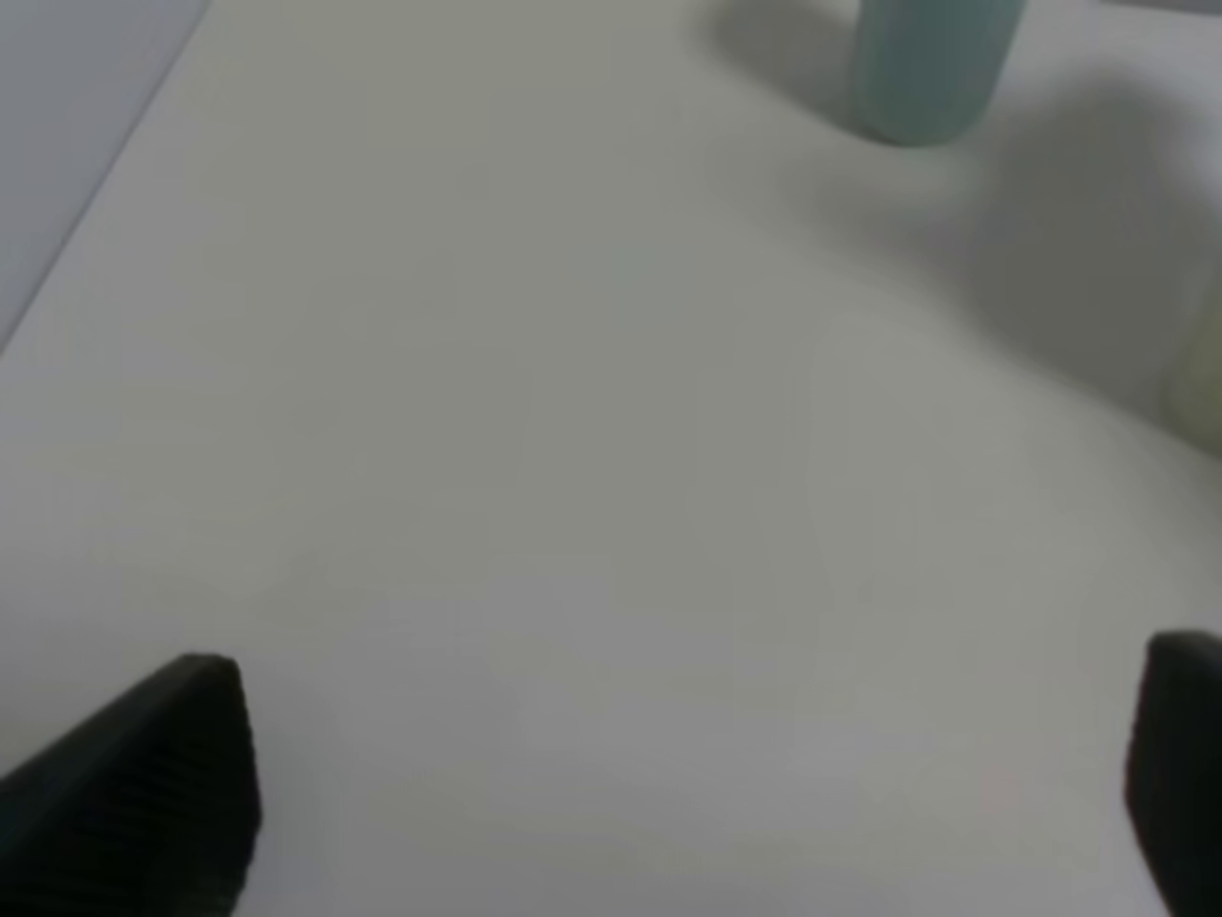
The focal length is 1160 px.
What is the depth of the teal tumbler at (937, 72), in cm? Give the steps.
Actual size: about 5.5 cm
Edge pixels: (852, 72), (999, 72)
Size in the image = 999 - 852 = 147 px
Depth = focal length * actual size / size in the image = 1160 * 5.5 / 147 = 43.4 cm
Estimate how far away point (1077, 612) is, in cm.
33.9
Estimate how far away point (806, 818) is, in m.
0.30
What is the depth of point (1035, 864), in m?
0.29
